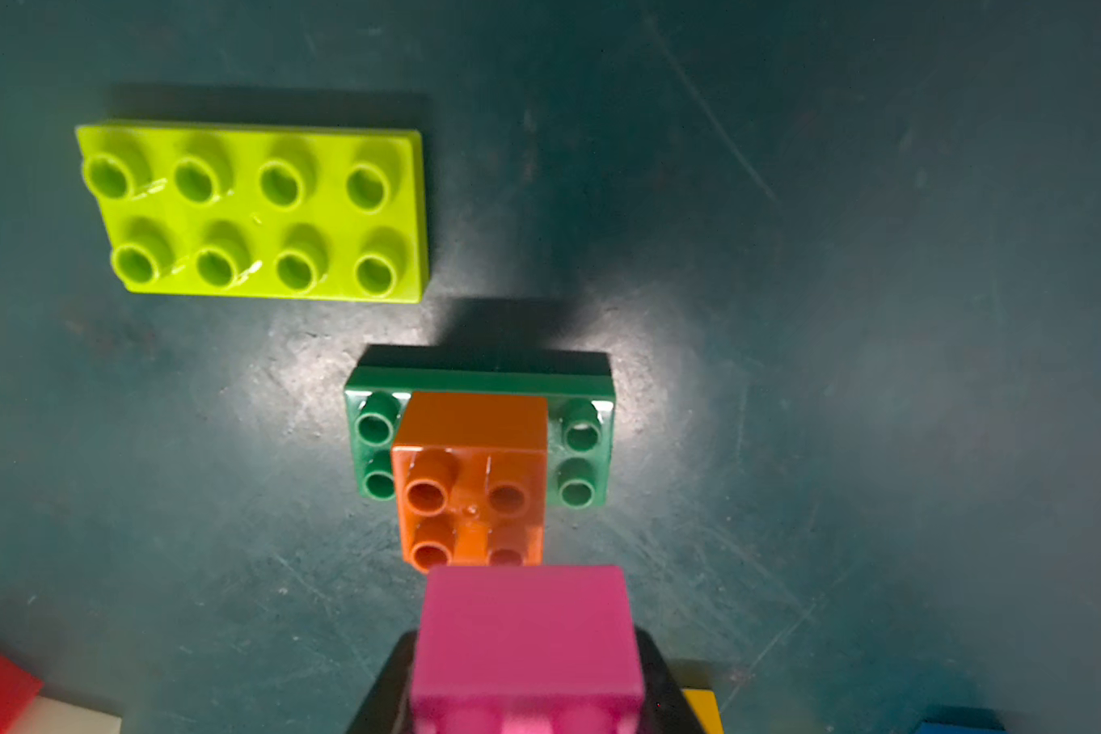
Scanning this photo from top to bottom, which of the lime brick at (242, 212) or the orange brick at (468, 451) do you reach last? the orange brick
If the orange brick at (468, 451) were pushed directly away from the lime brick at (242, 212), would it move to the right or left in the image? right
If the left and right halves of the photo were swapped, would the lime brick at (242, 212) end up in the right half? yes
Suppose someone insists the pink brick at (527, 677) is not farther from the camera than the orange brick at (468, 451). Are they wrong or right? right
